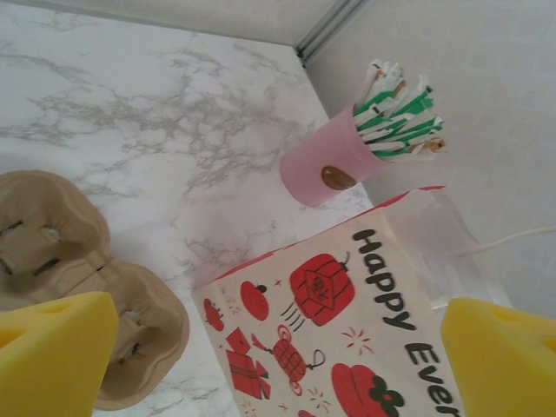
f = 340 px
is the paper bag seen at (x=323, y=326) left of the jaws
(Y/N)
N
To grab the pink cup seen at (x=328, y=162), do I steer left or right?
right
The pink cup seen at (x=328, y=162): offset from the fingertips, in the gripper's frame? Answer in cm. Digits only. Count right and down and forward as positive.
6.6, 11.2, 38.6
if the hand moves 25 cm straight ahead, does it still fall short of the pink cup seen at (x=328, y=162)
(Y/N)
Y
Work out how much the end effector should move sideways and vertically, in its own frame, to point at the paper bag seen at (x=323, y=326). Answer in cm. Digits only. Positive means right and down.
3.2, 12.8
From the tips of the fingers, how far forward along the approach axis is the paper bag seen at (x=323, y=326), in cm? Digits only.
10.8
